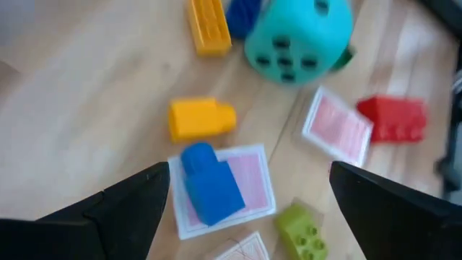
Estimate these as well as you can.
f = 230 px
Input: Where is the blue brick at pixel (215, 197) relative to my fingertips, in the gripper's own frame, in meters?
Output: 0.022 left, 0.045 down, 0.044 forward
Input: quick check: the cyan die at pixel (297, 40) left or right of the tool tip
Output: right
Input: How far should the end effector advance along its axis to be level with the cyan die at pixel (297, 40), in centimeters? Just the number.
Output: 11.9
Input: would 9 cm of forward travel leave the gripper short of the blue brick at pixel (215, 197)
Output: no
